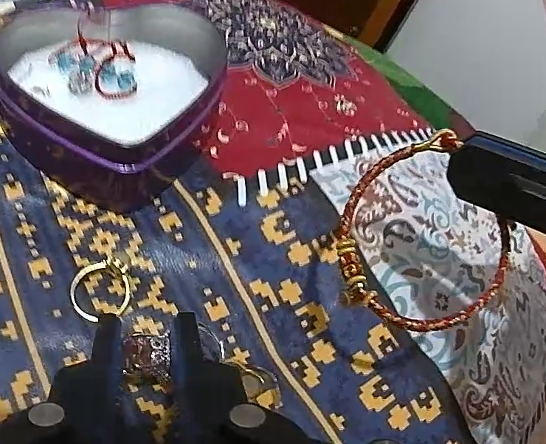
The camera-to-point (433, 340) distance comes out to 17cm.
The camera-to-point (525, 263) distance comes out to 22cm.
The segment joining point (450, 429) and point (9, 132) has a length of 21cm.
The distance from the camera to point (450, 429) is 15cm.
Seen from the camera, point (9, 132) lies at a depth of 16cm.
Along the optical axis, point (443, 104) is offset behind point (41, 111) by 18cm.
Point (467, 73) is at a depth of 104cm.
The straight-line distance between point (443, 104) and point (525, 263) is 14cm.
